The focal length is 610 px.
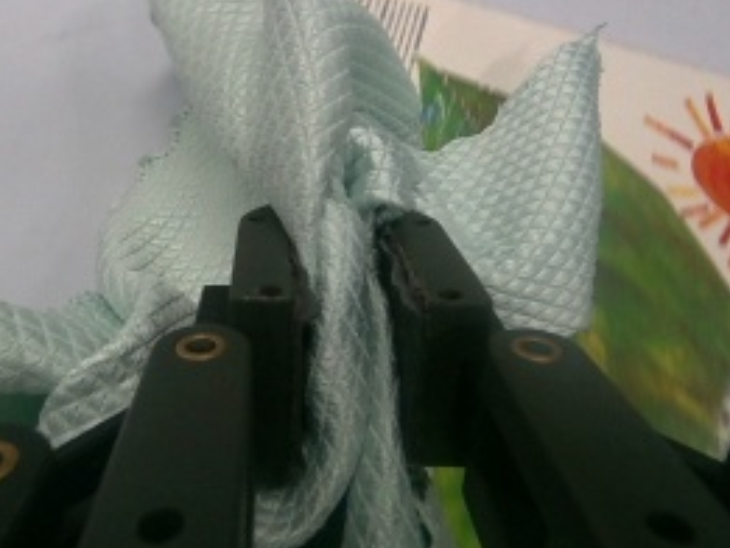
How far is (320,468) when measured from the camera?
80 mm

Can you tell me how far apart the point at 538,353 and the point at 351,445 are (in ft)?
0.087

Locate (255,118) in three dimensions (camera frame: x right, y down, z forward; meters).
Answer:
(-0.018, -0.025, 0.098)

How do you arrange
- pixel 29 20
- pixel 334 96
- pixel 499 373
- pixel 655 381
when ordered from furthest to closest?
pixel 29 20
pixel 655 381
pixel 334 96
pixel 499 373

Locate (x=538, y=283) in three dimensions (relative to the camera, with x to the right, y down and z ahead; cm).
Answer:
(2.7, 0.2, 9.9)

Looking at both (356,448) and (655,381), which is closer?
(356,448)

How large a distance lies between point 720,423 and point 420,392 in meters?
0.075

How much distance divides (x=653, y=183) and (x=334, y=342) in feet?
0.314

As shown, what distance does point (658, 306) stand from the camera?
0.429ft

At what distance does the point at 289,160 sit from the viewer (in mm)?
93

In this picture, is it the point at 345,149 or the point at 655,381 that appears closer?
the point at 345,149

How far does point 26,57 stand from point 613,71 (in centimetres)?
14.5

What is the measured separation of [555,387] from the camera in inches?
2.74

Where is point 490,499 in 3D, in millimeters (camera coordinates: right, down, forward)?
(15, 27, 74)

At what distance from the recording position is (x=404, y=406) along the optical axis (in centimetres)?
8.4

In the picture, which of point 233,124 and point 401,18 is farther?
point 401,18

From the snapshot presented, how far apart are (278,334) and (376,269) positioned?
0.079 ft

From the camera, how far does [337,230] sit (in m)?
0.091

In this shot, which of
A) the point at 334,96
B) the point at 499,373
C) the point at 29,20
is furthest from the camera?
the point at 29,20

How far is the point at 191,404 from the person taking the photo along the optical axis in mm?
63

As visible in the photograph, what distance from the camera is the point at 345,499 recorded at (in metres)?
0.082

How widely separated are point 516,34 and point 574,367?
0.121 metres

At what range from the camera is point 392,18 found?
162 millimetres
